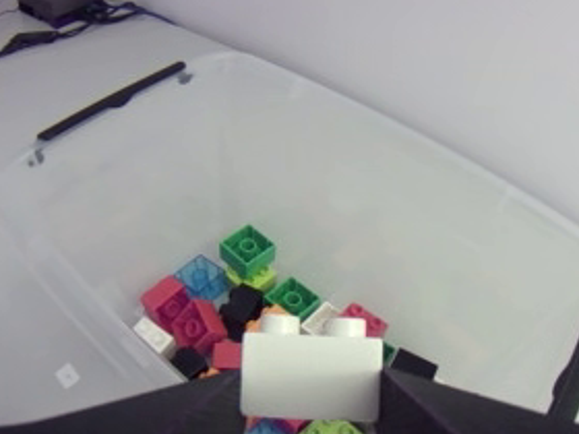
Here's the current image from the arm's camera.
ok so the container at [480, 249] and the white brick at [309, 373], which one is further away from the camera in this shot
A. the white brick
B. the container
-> B
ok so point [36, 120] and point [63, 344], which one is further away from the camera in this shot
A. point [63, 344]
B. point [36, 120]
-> B
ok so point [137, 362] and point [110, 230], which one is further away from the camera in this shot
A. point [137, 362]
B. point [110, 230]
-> B
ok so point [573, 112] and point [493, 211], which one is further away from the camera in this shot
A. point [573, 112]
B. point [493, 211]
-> A
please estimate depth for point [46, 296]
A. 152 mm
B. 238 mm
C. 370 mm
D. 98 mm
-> C
